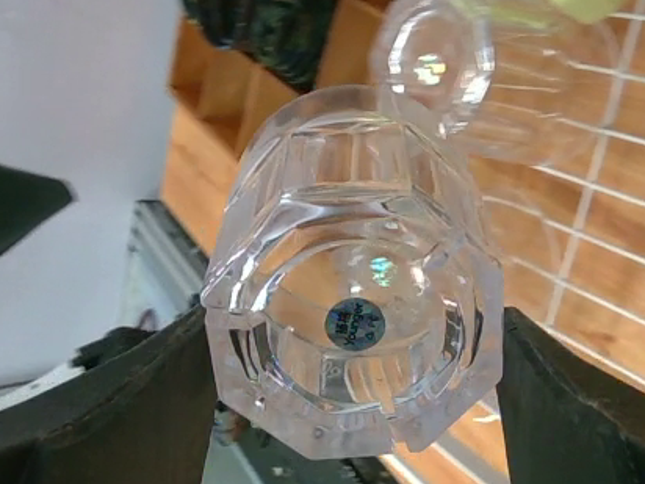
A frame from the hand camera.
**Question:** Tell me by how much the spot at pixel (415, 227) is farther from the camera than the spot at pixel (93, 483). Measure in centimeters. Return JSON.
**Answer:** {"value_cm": 3.7}

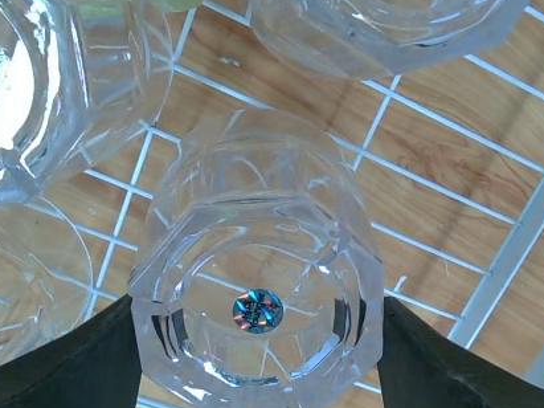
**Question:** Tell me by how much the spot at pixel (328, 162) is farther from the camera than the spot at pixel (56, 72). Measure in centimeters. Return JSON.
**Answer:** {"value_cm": 3.3}

